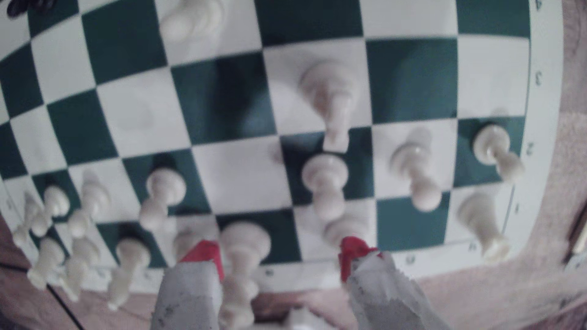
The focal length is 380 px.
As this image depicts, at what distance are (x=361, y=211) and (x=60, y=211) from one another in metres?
0.159

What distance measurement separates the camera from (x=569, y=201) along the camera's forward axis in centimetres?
17.4

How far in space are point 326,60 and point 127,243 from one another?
0.447ft

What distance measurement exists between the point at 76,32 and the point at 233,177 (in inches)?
3.89

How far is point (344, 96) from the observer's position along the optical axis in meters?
0.126

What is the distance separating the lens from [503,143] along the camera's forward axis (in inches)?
5.63

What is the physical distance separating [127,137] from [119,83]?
2.6 cm

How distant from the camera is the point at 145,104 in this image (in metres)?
0.139

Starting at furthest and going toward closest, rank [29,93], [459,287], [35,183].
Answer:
1. [459,287]
2. [35,183]
3. [29,93]

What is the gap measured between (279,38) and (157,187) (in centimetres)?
8.0

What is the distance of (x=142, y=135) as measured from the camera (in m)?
0.147

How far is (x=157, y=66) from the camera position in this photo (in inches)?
5.17

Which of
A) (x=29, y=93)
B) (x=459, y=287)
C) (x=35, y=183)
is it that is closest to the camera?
(x=29, y=93)

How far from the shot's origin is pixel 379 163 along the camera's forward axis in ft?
0.516

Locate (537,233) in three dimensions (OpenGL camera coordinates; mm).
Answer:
(138, -37, -186)

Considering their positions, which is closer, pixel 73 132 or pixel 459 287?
pixel 73 132

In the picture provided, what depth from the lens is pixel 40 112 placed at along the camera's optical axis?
0.449ft

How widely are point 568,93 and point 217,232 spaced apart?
0.189 meters

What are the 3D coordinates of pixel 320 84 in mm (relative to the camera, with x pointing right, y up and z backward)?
(4, 32, -133)

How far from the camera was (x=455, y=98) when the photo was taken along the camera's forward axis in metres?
0.141

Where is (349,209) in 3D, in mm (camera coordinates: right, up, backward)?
(19, -17, -170)

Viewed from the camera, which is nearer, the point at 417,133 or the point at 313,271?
the point at 417,133
